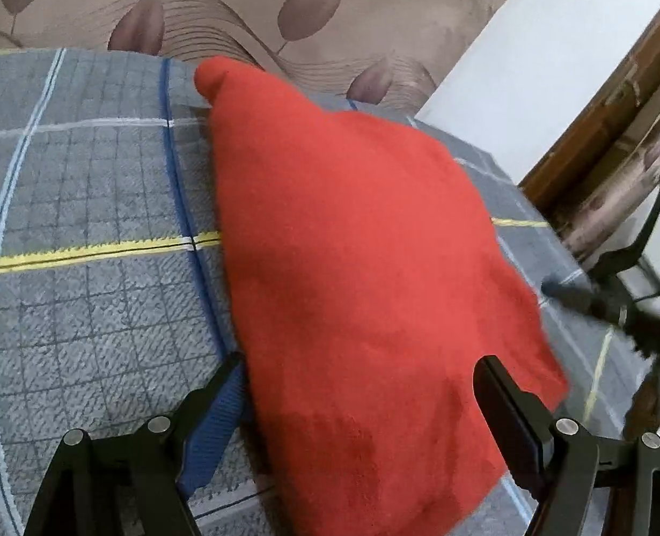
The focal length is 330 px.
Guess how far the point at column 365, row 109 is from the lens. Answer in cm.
The camera is 35.3 centimeters from the point at column 365, row 109.
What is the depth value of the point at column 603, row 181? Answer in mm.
Roughly 791 millimeters.
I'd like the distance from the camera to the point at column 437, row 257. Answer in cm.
Looks like 15.2 centimeters.
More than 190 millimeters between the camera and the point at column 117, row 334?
No
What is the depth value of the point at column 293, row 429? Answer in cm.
That's 9.1 centimeters.
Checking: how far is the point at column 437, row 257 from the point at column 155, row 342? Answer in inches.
roughly 5.1 inches
